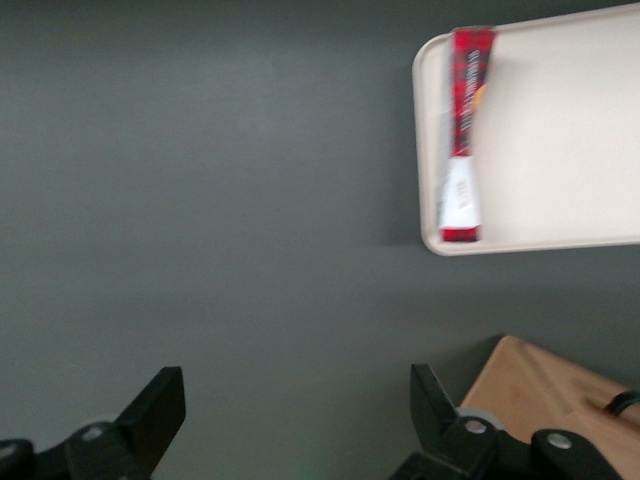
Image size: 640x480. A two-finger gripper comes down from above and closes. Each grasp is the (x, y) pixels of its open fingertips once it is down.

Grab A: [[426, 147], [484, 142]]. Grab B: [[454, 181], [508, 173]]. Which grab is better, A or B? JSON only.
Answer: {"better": "A", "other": "finger_hits_object"}

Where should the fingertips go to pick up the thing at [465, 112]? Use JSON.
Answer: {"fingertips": [[436, 143], [475, 143]]}

